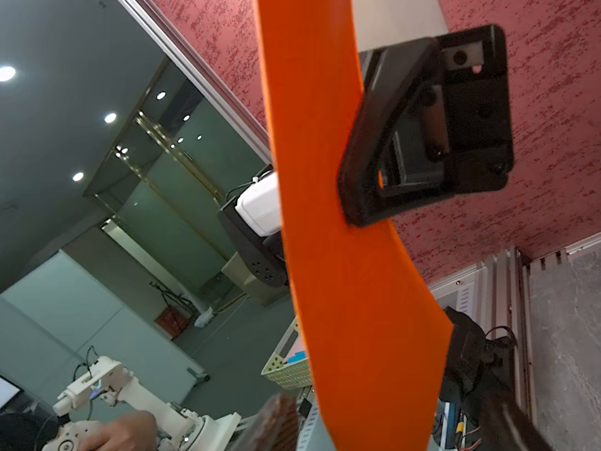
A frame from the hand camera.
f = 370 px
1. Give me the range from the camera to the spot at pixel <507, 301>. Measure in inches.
23.4in.
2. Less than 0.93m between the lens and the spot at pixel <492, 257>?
Yes.
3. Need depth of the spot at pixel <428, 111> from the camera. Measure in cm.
14.7cm.
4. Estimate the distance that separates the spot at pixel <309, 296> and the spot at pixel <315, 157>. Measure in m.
0.032m.
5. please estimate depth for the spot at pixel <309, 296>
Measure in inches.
3.6in.
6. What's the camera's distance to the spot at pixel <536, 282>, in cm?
56.5cm.
